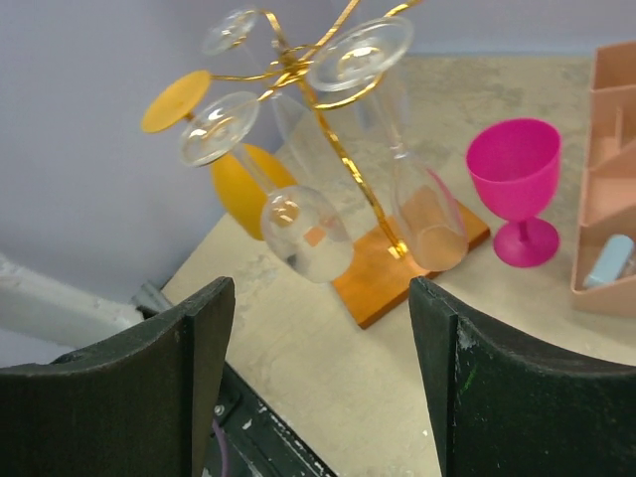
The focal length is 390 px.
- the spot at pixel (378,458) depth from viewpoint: 0.428 m.
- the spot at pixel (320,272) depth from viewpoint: 0.365 m.
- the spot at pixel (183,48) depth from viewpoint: 0.712 m.
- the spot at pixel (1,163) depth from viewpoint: 0.598 m.
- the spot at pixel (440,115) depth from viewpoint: 0.684 m.
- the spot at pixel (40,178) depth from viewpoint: 0.634 m.
